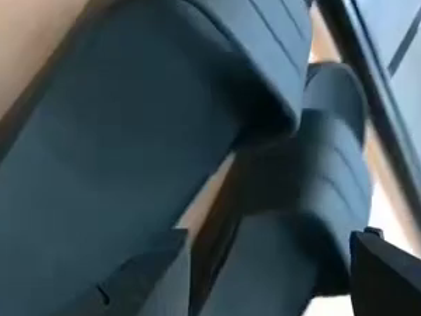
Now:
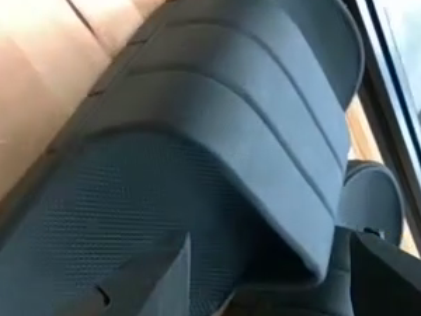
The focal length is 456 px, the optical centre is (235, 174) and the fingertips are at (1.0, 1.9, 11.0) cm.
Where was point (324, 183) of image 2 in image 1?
[289, 44]
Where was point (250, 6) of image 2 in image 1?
out of view
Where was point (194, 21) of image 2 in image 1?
out of view
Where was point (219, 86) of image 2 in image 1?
out of view
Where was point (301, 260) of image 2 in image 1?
[279, 106]
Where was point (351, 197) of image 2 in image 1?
[318, 92]
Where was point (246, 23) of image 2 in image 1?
out of view
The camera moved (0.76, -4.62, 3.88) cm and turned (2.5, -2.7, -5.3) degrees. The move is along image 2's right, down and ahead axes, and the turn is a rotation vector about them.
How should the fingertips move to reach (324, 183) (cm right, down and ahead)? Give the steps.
Same point in image 1: (289, 44)
Lens distortion: small
Without the rotation = (289, 44) rotated by (-2.5, 2.7, 5.3) degrees = (321, 71)
Parallax in y = 71 − 183 = -112 px
Pixels from centre = 71 − 174 = -103 px
Depth = (focal length × move down − pixels from centre × move ahead) / parallax = (456 × (-4.62) − (-103) × 3.88) / (-112) = (-2106.72 − (-399.64)) / (-112) = -1707.08 / (-112) = 15.2 cm
Right of the camera = (x − centre x) × depth / focal length = (324 − 235) × 15.2 / 456 = 3.0 cm
Down from the camera = (y − centre y) × depth / focal length = (183 − 174) × 15.2 / 456 = 0.3 cm
Offset = (right, down, depth) − fingertips = (3.0, 0.3, 15.2) − (1.0, 1.9, 11.0) = (2.0, -1.6, 4.2) cm
If I closed now, would that point be between the fingertips? no
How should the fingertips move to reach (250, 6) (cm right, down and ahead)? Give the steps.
Same point in image 1: out of view, so can't triangulate
Depth ≈ 15.1 cm
Right of the camera = (x − centre x) × depth / focal length = (250 − 235) × 15.1 / 456 = 0.5 cm
Down from the camera = (y − centre y) × depth / focal length = (6 − 174) × 15.1 / 456 = -5.6 cm
Offset = (right, down, depth) − fingertips = (0.5, -5.6, 15.1) − (1.0, 1.9, 11.0) = (-0.5, -7.5, 4.1) cm
If I closed now, would that point be between the fingertips? no
